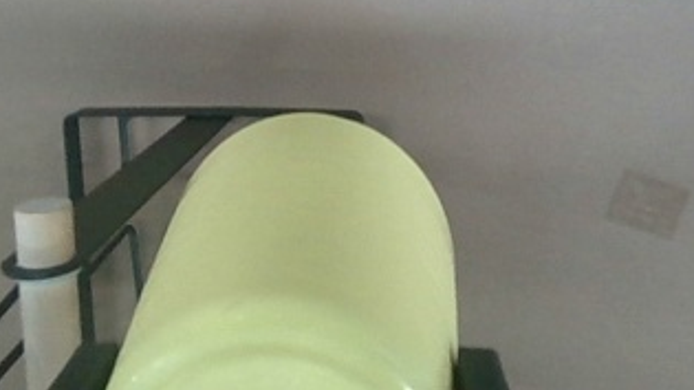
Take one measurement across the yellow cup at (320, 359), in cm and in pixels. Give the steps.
True size ≈ 5.3 cm
Opposite edges: (120, 359), (452, 359)
Apparent size = 452 - 120 = 332 px
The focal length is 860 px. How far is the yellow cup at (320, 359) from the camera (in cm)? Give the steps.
Distance from the camera = focal length × true size / apparent size = 860 × 5.3 / 332 = 13.7 cm
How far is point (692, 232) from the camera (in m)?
0.363
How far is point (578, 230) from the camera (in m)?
0.368
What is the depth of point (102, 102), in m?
0.380
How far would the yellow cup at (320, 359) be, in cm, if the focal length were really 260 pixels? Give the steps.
Distance from the camera = focal length × true size / apparent size = 260 × 5.3 / 332 = 4.2 cm
